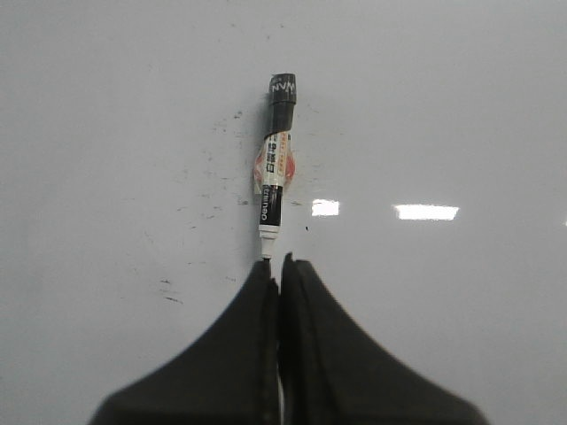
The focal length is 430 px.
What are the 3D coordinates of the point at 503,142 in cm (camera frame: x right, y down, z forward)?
(16.6, -3.8, 33.1)

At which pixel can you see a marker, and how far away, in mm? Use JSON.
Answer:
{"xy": [274, 159], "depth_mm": 303}

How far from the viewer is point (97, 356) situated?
1.052 feet

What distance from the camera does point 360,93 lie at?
334mm

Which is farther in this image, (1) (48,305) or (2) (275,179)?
(1) (48,305)

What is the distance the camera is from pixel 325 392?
6.1 cm

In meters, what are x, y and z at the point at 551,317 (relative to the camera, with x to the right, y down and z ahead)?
(0.195, 0.091, 0.320)

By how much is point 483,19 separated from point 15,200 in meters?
0.382

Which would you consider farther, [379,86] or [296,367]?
[379,86]

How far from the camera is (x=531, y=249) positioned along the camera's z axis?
324mm

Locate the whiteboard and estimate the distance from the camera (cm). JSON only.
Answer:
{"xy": [442, 105], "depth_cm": 33.3}

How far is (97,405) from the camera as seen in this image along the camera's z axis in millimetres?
319

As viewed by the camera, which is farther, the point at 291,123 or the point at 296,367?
the point at 291,123

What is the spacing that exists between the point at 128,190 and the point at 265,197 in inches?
4.23

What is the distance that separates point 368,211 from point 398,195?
0.083ft

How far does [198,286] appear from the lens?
0.323m

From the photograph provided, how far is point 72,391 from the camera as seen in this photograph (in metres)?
0.319

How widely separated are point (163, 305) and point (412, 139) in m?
0.224

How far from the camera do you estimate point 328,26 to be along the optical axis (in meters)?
0.339
